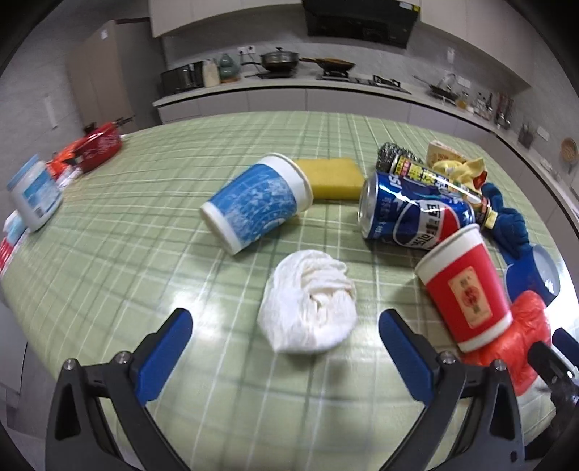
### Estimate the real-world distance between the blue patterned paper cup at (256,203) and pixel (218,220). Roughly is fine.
Close to 34 millimeters.

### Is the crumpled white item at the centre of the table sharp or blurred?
Sharp

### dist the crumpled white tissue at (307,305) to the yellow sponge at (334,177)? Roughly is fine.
Approximately 166 millimeters.

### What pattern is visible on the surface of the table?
A checked grid of lines

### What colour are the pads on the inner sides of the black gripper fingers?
The pads on the gripper fingers are blue.

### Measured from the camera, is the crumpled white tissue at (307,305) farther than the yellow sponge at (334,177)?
No

